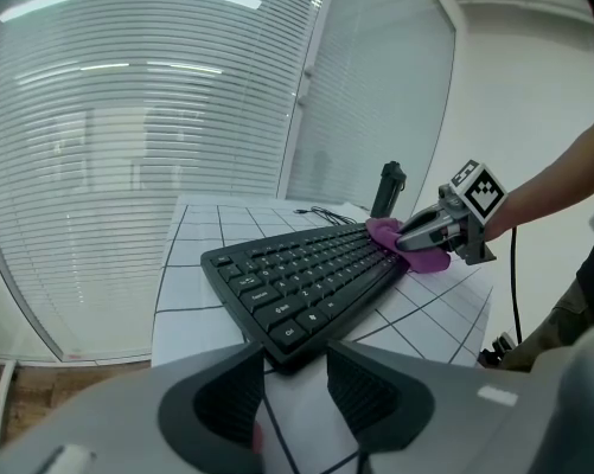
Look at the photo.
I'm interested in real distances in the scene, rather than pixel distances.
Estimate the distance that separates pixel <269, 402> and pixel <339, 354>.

5.3 cm

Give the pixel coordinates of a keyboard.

<301, 283>

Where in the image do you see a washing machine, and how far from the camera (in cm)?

I don't see any washing machine in this image.

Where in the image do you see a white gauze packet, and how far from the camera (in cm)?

This photo doesn't show any white gauze packet.

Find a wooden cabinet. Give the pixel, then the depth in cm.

No wooden cabinet in view, so I can't say.

